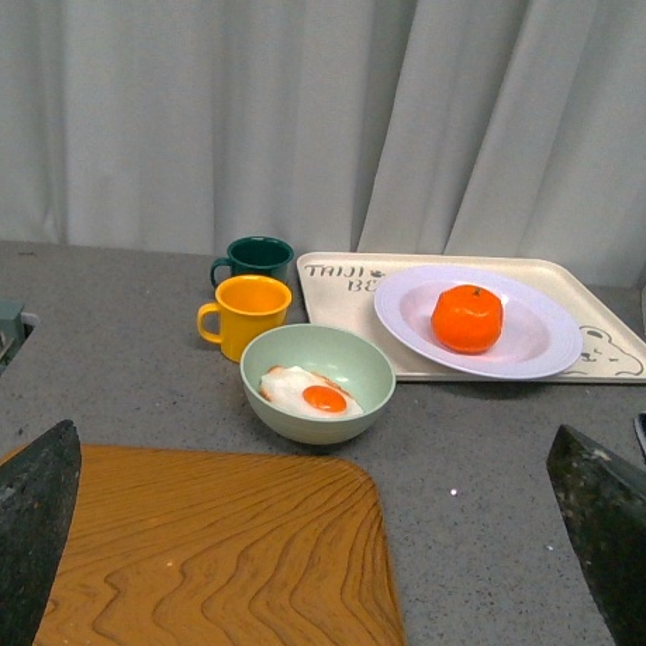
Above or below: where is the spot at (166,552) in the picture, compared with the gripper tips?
Below.
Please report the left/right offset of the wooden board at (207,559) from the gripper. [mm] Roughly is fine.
43 mm left.
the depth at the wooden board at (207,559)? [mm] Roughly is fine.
372 mm.
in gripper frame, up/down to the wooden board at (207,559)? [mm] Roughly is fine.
245 mm down.
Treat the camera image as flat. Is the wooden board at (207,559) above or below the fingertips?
Below.
